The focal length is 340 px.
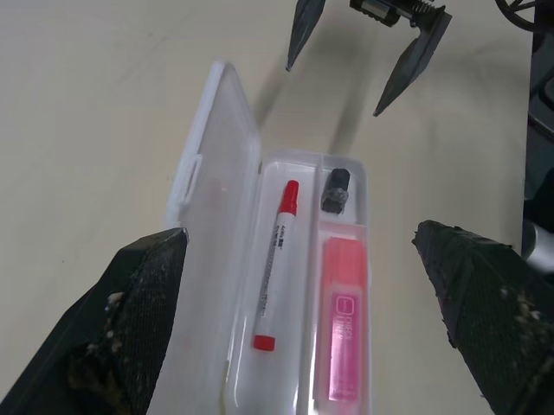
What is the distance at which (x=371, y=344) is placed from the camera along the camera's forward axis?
0.227m

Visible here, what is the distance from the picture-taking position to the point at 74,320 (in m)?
0.060

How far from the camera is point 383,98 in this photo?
22.8 cm

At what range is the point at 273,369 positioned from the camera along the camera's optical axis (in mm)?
211

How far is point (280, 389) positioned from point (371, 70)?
0.306m

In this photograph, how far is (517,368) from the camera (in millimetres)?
62

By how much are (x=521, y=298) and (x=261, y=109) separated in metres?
0.277

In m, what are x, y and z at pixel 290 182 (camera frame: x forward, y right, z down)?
(0.269, 0.011, -0.020)

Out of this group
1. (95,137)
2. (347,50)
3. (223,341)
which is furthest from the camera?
(347,50)

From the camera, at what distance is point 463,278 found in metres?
0.079

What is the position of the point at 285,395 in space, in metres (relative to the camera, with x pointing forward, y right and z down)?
(0.205, 0.005, 0.113)

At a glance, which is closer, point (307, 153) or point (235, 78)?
point (235, 78)

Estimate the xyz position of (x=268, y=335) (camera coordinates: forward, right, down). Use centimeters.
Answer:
(21.9, -0.5, 8.1)

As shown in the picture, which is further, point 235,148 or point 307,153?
point 307,153

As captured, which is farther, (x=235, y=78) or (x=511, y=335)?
(x=235, y=78)

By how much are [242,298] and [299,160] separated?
123 mm

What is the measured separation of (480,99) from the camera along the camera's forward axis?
346 millimetres

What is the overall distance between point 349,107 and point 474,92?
0.141m

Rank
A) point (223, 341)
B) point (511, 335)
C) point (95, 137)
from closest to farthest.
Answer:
1. point (511, 335)
2. point (223, 341)
3. point (95, 137)

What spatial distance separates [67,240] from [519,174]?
1.246 feet

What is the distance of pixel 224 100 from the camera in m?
0.204

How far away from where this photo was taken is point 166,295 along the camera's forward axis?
85 millimetres

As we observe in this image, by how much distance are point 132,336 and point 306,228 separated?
0.199 metres
